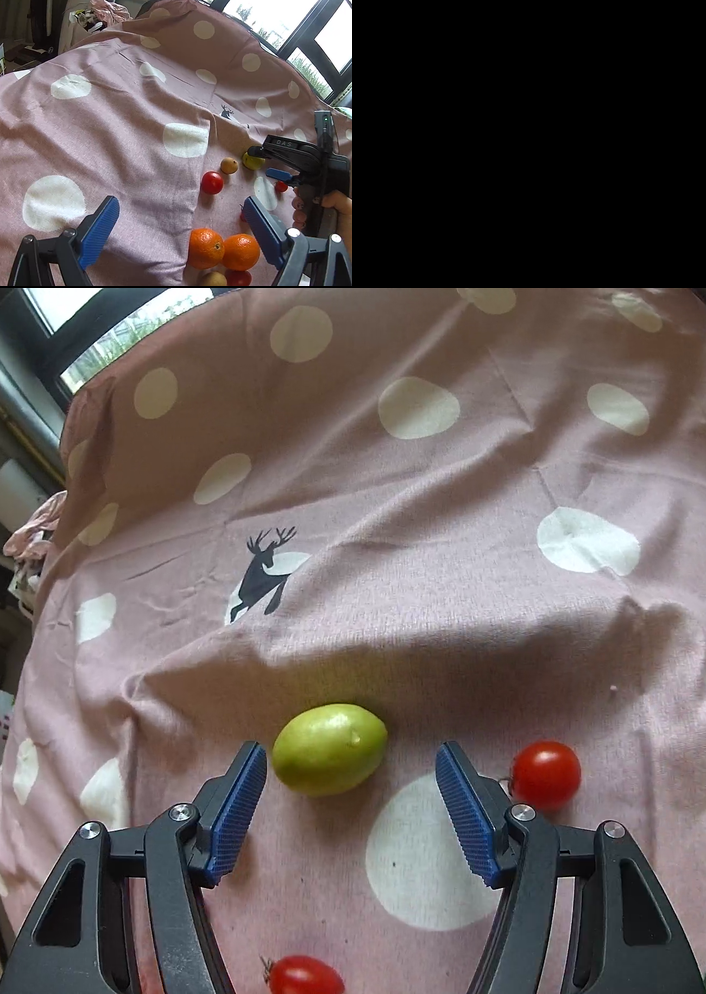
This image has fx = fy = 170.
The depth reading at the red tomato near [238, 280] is 12 centimeters.
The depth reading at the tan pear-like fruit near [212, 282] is 12 centimeters.
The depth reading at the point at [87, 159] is 17 centimeters.
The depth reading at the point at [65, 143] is 16 centimeters.
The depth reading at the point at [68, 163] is 15 centimeters.
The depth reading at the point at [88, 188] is 15 centimeters.
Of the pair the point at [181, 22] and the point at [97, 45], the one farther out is the point at [181, 22].
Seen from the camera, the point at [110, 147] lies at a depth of 19 centimeters.
